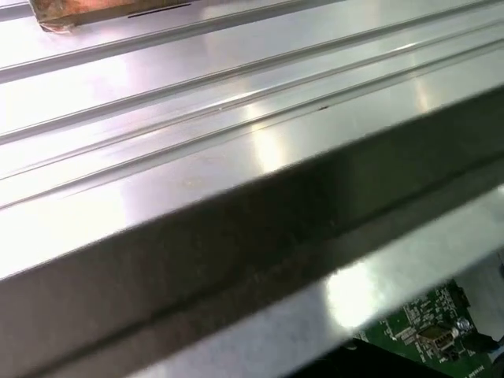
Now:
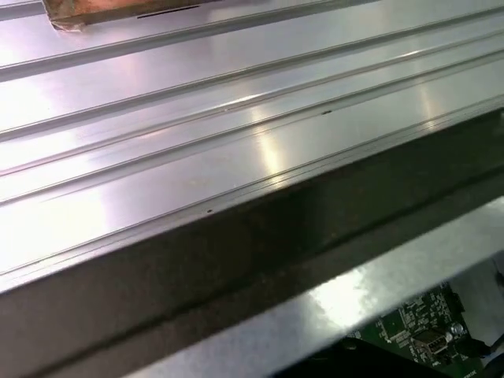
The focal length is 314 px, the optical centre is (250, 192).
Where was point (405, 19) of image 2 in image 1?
[400, 12]
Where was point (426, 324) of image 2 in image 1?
[431, 319]
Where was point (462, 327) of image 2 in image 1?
[468, 322]
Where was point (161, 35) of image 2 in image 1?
[154, 34]
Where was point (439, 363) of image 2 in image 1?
[445, 359]
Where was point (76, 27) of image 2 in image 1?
[66, 28]
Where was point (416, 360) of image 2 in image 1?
[422, 357]
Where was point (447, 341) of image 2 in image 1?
[454, 336]
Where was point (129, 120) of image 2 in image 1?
[124, 121]
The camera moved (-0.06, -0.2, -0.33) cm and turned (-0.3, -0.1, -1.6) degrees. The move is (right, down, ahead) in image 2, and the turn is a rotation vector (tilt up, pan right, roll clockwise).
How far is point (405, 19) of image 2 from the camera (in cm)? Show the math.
Same point in image 1: (400, 12)
Lens distortion: small
Without the rotation = (400, 12) rotated by (0.3, 0.1, 1.6) degrees = (406, 14)
Disparity in y = 14 − 19 = -5 px, too small to triangulate
Depth ≈ 25.4 cm
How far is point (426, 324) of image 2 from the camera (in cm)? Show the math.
Same point in image 1: (431, 319)
Lens distortion: small
Without the rotation = (431, 319) rotated by (0.3, 0.1, 1.6) degrees = (428, 322)
Disparity in x = 428 − 426 = 2 px, too small to triangulate
Depth ≈ 20.2 cm
